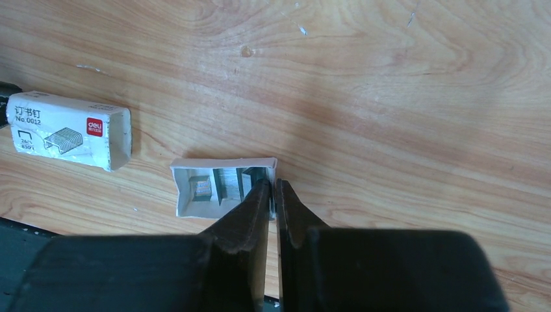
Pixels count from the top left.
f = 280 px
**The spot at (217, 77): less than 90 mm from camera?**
nope

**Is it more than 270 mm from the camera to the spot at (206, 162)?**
nope

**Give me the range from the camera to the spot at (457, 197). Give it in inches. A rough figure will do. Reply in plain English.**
The spot at (457, 197) has a depth from the camera of 6 in.

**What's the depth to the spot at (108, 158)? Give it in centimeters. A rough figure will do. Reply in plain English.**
The camera is separated from the spot at (108, 158) by 14 cm.

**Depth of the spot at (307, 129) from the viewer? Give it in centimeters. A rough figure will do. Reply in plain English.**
From where the picture was taken, the spot at (307, 129) is about 14 cm away.

